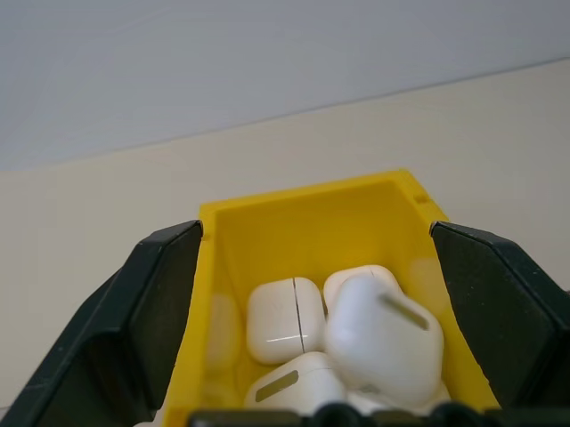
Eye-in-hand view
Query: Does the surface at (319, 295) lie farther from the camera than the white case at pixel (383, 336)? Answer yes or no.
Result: yes
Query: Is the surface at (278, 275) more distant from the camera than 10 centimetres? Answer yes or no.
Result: yes
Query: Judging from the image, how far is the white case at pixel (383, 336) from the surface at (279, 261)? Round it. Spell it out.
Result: eight centimetres
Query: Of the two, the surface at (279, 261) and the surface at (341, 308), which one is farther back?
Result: the surface at (279, 261)
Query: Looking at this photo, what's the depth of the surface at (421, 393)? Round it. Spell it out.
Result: fourteen centimetres
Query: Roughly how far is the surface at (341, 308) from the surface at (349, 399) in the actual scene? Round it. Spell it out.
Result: four centimetres
